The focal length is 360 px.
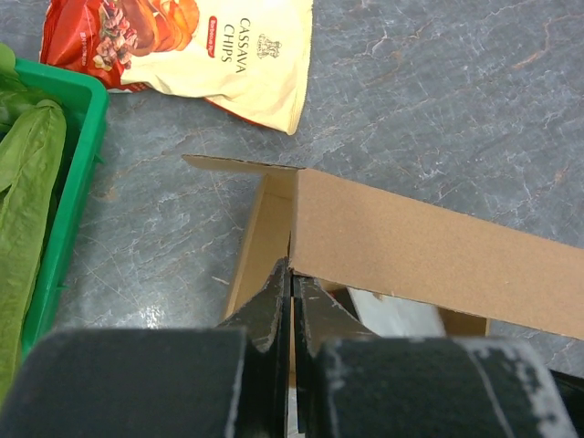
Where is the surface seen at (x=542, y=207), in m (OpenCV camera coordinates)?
(0.334, -0.017, 0.483)

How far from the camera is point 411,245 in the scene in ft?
0.470

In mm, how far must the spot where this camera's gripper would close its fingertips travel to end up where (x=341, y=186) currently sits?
41

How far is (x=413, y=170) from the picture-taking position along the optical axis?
1.460 feet

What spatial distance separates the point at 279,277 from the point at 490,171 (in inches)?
17.61

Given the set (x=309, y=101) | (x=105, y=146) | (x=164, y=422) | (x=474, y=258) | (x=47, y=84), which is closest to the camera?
(x=164, y=422)

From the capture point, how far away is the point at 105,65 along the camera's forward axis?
33.5 centimetres

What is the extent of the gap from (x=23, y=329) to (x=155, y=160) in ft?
0.623

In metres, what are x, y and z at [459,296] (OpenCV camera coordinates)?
(0.061, 0.029, 0.133)

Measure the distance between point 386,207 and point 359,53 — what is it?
364 mm

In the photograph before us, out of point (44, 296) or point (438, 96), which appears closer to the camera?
point (44, 296)

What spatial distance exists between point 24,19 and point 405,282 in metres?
0.458

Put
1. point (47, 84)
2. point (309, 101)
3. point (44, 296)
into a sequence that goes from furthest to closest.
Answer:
point (309, 101), point (47, 84), point (44, 296)

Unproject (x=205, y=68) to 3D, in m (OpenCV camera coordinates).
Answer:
(-0.095, -0.156, 0.368)

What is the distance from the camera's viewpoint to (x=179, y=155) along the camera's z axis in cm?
38.1

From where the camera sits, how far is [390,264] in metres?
0.134

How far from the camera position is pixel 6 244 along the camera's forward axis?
0.252 meters

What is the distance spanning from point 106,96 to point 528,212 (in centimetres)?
51.7

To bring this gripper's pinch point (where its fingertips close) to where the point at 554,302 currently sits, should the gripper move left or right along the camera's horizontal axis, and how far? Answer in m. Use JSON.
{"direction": "right", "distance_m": 0.109}

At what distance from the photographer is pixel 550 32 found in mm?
538

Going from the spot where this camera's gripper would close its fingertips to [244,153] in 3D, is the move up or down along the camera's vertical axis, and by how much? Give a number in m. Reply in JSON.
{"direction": "up", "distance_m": 0.093}

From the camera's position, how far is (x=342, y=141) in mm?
428

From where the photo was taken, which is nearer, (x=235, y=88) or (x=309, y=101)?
(x=235, y=88)

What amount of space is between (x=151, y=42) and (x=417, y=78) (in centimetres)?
32.5

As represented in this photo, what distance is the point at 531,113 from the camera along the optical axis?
0.505 meters

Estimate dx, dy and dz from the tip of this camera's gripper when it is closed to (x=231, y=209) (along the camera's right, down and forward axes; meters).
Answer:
(-0.069, -0.031, 0.236)

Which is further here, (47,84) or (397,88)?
(397,88)
